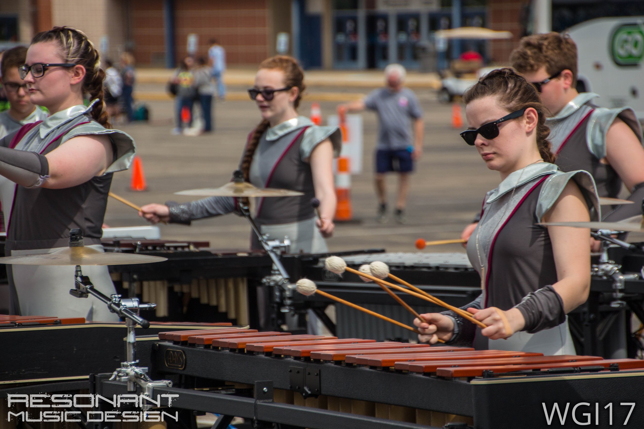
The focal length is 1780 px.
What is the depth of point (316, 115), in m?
31.31
